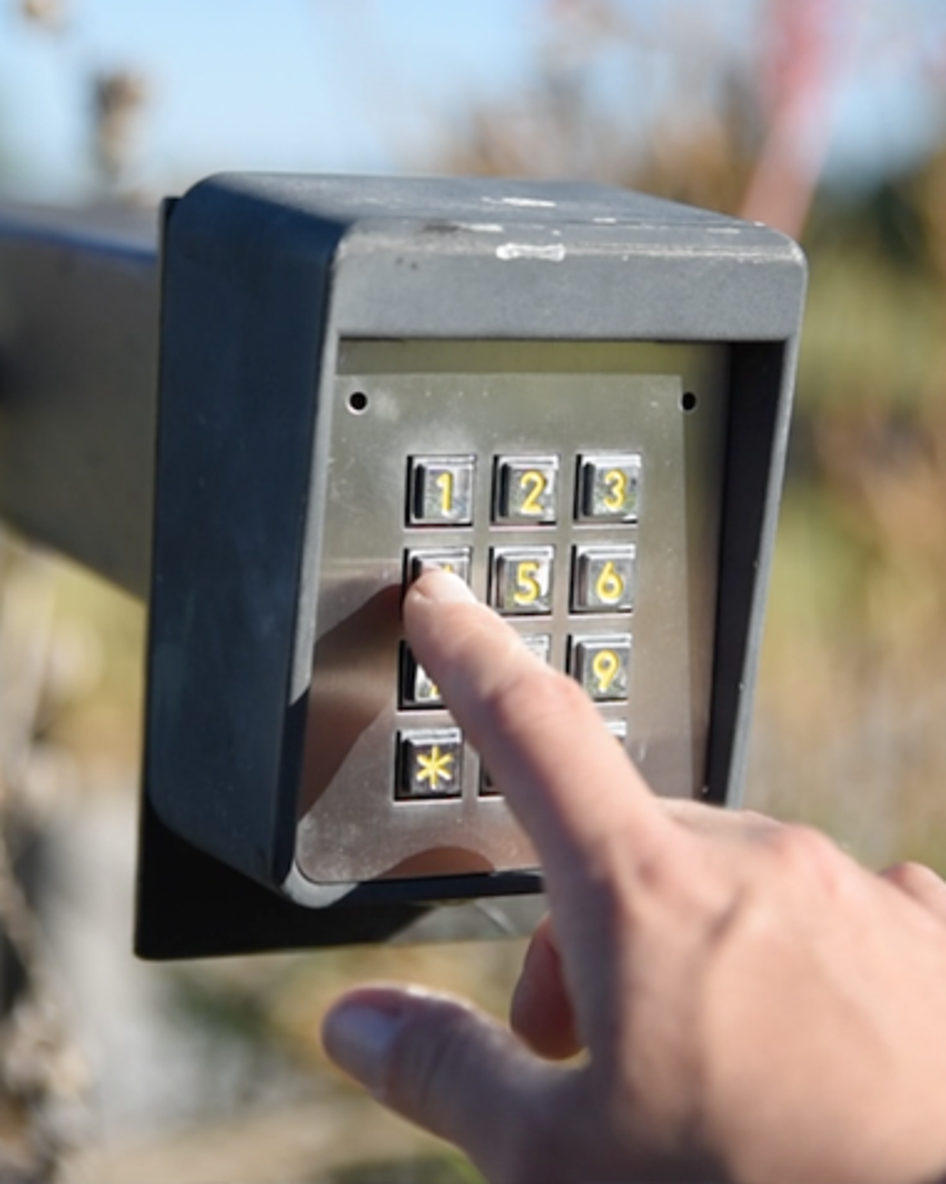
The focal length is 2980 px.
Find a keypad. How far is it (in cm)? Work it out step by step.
Pixel: (525, 587)
Edge pixels: (448, 798), (572, 455)
Size in pixels = √((572 - 448)² + (798 - 455)²) = 365 px
True size ≈ 8.5 cm
Depth = focal length · true size / size in pixels = 2980 · 8.5 / 365 = 69.4 cm
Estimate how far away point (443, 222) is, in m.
0.657
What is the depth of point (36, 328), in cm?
83.6
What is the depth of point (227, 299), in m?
0.680
